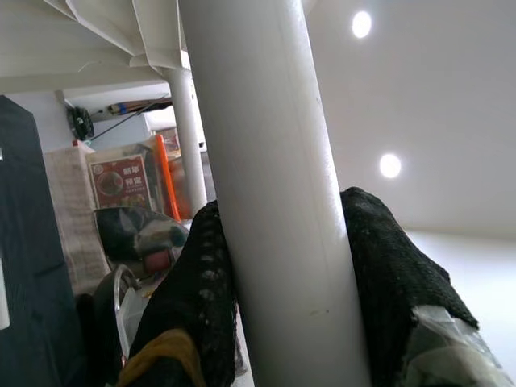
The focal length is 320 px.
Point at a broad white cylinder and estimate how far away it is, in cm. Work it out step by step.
Pixel: (275, 176)
Edges: (218, 204), (336, 180)
Apparent size = √((336 − 218)² + (204 − 180)²) = 120 px
True size ≈ 2.7 cm
Distance from the camera = focal length × true size / apparent size = 320 × 2.7 / 120 = 7.2 cm
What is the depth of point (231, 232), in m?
0.07
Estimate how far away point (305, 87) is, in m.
0.07
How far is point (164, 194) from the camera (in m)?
1.12
